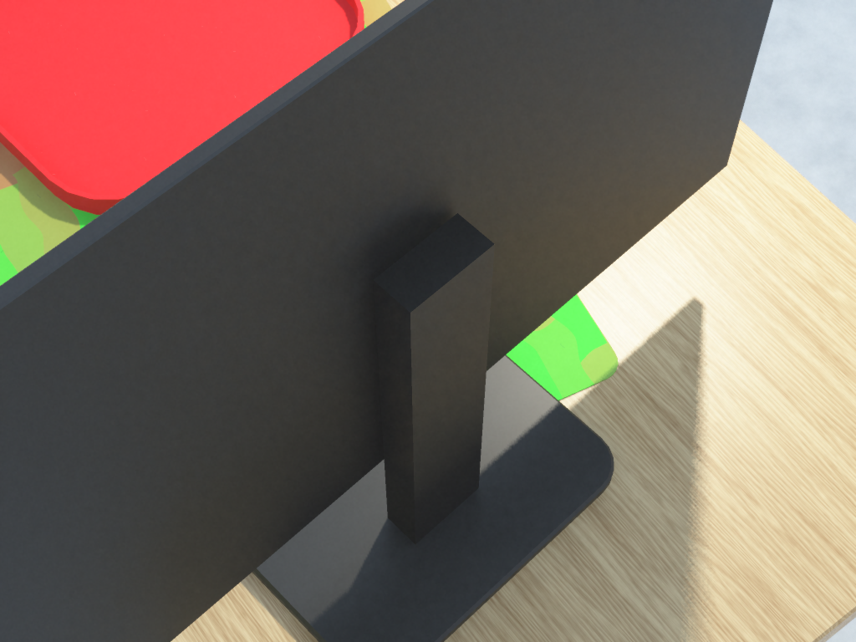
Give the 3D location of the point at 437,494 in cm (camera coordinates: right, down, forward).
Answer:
(0.6, 10.3, 87.3)

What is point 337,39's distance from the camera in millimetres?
1129

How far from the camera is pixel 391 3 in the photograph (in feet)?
3.79

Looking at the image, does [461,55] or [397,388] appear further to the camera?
[397,388]

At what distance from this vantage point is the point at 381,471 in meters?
0.93

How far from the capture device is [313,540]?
90.6 centimetres

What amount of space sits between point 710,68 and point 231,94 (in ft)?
1.35

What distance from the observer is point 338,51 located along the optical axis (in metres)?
0.55

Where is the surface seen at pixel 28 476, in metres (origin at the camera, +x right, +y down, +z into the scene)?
(-0.156, 0.061, 0.576)

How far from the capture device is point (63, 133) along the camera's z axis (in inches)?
42.59

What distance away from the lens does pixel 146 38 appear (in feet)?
3.71

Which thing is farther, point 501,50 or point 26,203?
point 26,203

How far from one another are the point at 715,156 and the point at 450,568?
0.31 m

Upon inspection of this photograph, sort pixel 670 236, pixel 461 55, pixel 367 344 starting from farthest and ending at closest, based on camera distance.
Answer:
pixel 670 236, pixel 367 344, pixel 461 55

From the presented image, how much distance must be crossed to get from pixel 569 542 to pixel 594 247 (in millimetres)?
187

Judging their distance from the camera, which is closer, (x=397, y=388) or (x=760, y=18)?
(x=397, y=388)

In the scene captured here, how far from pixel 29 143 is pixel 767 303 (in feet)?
1.78

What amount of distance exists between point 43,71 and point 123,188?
0.432ft

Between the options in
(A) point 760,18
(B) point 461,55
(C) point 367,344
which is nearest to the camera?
(B) point 461,55

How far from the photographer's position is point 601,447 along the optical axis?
0.94 metres

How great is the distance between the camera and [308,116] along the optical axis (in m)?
0.56

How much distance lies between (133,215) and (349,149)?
0.364 feet

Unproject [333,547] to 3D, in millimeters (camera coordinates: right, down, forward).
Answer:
(-58, 139, 903)
